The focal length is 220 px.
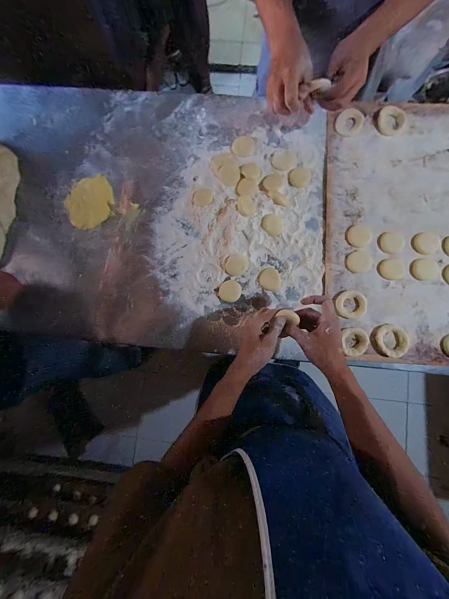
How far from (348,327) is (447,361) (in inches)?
8.31

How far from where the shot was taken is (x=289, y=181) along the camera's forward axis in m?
0.534

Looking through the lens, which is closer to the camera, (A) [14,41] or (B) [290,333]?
(B) [290,333]

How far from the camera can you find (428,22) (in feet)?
3.752

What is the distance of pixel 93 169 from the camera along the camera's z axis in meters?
0.562

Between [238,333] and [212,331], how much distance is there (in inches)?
2.33

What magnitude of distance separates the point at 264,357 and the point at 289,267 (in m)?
0.231

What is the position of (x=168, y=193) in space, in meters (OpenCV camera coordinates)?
(-0.137, -0.259, 0.544)

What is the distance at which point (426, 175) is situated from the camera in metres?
0.518

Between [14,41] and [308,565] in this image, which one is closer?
[308,565]

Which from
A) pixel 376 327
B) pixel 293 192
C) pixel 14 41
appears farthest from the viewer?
pixel 14 41

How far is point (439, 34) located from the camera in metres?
1.139

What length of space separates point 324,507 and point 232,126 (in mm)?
761

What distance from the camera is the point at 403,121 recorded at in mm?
531

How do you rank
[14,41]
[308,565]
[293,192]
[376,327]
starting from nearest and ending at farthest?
[308,565], [376,327], [293,192], [14,41]

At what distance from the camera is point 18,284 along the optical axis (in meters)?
0.509

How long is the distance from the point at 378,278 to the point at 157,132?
0.639 meters

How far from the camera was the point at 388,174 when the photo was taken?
520 mm

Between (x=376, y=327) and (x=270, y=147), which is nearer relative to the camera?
(x=376, y=327)

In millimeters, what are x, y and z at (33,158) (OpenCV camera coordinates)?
(-482, -357, 562)

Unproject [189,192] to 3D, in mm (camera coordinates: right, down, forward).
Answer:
(-85, -261, 542)

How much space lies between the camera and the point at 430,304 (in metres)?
0.477

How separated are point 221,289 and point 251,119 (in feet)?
1.407
